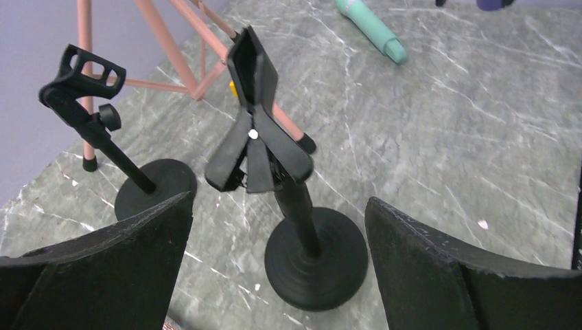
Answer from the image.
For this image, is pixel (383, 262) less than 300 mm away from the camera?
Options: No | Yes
Yes
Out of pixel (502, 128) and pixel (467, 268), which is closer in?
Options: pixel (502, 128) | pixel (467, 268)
pixel (467, 268)
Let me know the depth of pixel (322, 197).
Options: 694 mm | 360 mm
360 mm
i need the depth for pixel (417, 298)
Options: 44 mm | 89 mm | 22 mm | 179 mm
89 mm
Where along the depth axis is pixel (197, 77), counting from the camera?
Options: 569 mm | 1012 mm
569 mm
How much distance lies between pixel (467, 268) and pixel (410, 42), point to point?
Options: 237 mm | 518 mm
518 mm
